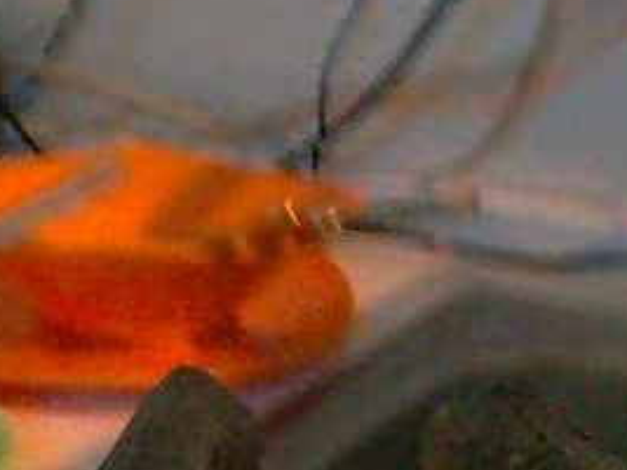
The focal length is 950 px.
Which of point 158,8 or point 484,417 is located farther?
point 158,8

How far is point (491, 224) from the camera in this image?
0.554 m

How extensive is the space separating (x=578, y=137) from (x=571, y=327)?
11.7 cm

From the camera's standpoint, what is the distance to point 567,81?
0.517 m

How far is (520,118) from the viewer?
0.536 metres

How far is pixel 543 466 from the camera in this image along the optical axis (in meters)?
0.077

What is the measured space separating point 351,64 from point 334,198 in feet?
0.504

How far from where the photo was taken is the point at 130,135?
2.242 feet

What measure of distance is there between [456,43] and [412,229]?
0.364 ft

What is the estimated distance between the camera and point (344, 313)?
1.421 feet

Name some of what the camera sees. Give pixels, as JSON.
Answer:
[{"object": "orange plate", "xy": [144, 278]}]

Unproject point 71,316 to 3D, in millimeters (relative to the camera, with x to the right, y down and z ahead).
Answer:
(-100, 33, 378)

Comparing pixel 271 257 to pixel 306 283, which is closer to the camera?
pixel 271 257

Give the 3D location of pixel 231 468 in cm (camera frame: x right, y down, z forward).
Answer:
(-0.7, 2.1, 8.1)

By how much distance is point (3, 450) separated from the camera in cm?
28.0

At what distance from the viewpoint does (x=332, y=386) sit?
1.261 ft

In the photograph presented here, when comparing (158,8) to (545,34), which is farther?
(158,8)

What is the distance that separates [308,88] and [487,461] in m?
0.526
